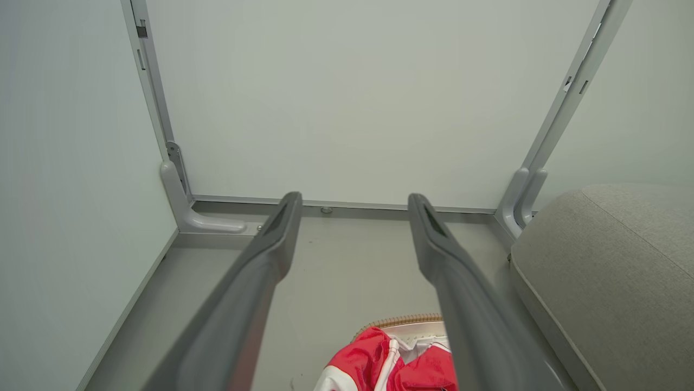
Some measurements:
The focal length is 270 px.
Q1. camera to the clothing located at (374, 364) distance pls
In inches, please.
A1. 13.7 inches, roughly.

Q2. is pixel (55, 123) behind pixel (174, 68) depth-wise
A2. nope

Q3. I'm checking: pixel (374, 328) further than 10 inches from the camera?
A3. yep

